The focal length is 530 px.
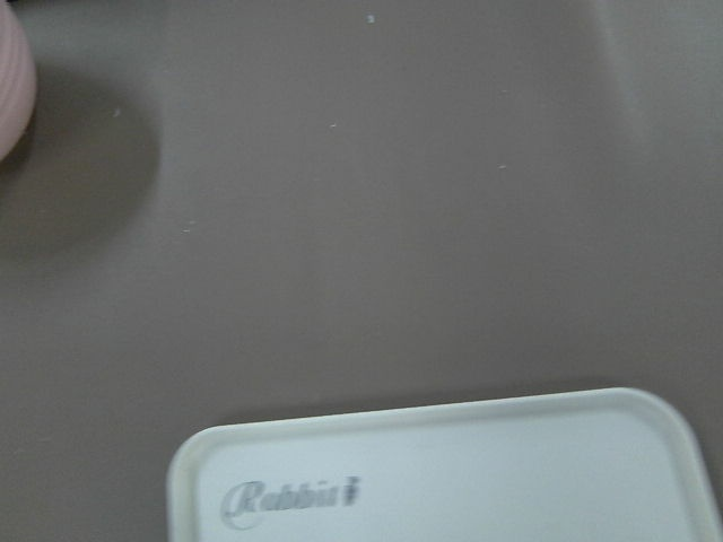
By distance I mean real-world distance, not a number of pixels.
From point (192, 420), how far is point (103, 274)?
13.0cm

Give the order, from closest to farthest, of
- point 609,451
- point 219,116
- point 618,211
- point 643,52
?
point 609,451 → point 618,211 → point 643,52 → point 219,116

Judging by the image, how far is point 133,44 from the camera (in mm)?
436

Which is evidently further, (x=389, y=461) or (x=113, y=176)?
(x=113, y=176)

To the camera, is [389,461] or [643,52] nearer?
[389,461]

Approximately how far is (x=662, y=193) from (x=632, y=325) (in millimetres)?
88

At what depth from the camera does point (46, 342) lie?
0.378 meters

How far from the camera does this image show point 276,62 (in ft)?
1.336

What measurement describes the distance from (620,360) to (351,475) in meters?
0.174

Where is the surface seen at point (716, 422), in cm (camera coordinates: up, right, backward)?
(-8.3, 19.9, -29.3)

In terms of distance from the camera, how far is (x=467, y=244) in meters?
0.344

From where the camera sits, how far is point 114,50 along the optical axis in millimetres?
438

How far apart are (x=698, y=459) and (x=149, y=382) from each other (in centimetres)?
33.9

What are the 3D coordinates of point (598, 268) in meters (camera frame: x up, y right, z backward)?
(0.004, 0.147, -0.326)

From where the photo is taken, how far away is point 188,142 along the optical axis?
0.402 meters

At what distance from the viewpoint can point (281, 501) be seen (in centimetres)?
32.1

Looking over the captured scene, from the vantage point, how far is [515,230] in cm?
34.1

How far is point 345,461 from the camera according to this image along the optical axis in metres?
0.321

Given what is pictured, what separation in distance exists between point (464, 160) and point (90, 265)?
0.281 meters

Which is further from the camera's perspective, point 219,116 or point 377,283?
point 219,116

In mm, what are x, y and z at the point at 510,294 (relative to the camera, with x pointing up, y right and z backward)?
(-13, 93, -332)

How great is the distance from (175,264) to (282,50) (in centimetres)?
18.5

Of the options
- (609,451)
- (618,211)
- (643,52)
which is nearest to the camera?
(609,451)
